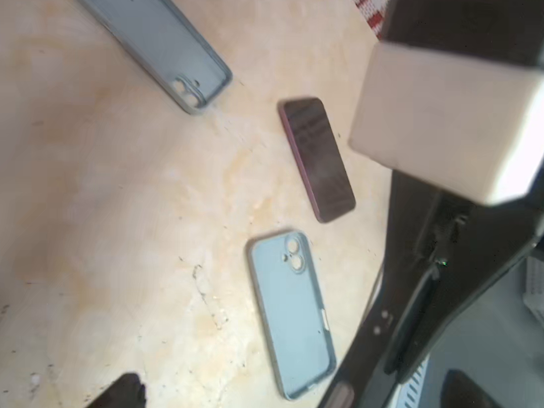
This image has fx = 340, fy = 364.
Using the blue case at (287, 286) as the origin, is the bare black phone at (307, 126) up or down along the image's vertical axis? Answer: up
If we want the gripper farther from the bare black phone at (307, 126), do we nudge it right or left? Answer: left
